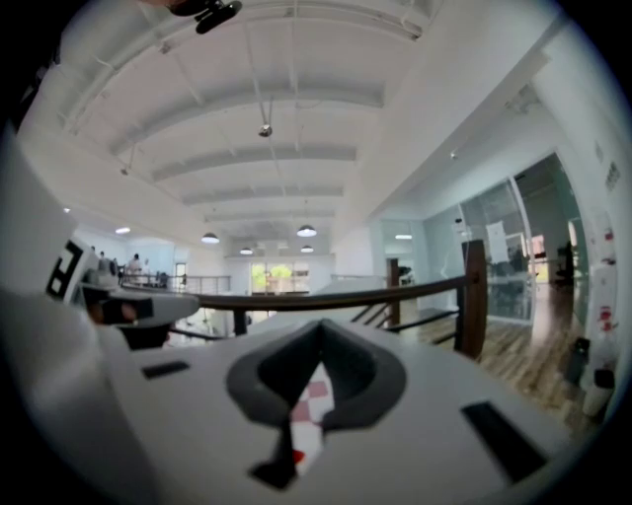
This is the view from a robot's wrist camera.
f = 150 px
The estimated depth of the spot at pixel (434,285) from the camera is 30.3 inches.
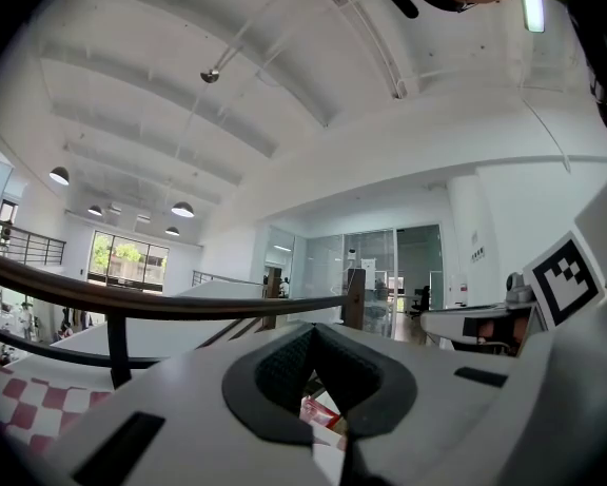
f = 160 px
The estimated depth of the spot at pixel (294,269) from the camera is 172.1 inches.
